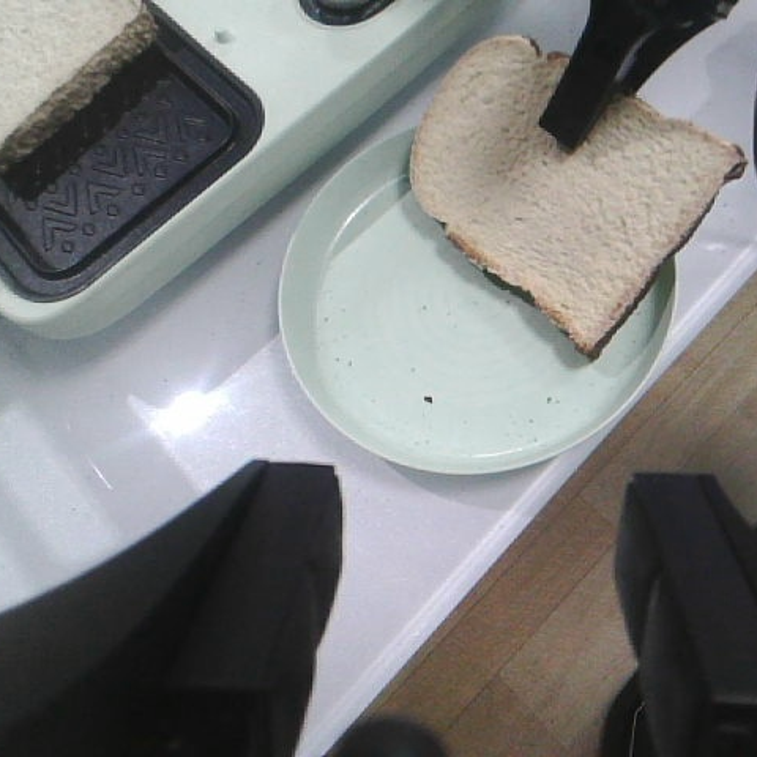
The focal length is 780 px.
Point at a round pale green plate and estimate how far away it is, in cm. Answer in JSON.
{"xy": [429, 363], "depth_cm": 36.2}
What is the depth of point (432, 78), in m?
0.425
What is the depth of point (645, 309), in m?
0.352
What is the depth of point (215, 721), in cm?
7.6
